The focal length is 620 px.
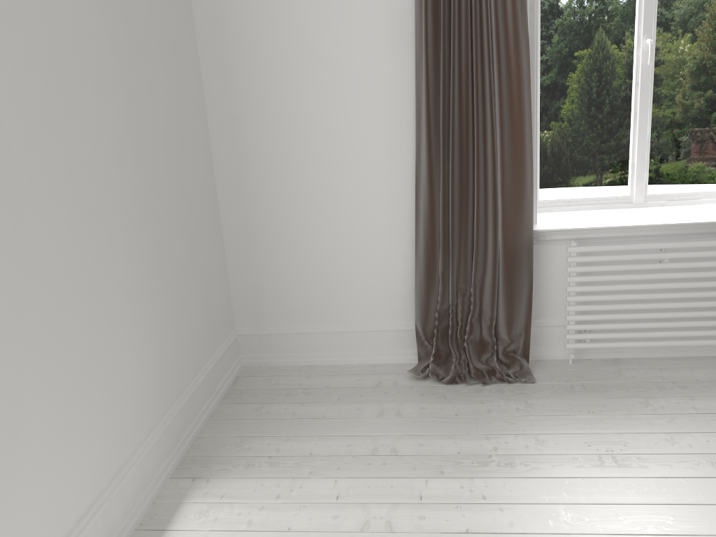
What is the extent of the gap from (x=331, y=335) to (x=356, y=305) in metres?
0.21

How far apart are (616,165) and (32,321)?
2740 millimetres

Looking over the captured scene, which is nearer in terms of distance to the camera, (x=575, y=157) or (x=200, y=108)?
(x=200, y=108)

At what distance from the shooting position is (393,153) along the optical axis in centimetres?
290

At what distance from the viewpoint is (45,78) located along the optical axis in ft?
5.59

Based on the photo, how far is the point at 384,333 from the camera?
315 cm

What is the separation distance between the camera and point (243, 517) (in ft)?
6.80

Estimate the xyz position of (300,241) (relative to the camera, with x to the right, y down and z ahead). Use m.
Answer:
(-0.29, -0.13, 3.07)

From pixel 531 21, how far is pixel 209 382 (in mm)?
2147

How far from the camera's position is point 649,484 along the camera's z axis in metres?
2.08

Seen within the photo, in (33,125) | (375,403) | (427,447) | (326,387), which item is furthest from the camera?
(326,387)

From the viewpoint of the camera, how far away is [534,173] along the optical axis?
2886 mm

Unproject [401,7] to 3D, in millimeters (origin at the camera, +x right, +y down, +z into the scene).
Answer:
(192, -1149, 2729)

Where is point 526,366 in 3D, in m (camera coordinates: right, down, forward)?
(0.79, 0.46, 2.90)

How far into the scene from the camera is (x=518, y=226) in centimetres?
279

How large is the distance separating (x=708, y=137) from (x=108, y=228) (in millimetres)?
2813

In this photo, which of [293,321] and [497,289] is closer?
[497,289]

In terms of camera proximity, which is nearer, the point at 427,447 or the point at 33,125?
the point at 33,125

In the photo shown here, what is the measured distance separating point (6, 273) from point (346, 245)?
1735 mm

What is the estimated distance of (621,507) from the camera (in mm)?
1982

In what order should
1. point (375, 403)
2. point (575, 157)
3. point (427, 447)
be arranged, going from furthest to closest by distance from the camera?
point (575, 157) → point (375, 403) → point (427, 447)

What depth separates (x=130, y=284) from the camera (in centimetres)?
214

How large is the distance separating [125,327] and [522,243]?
5.65 feet
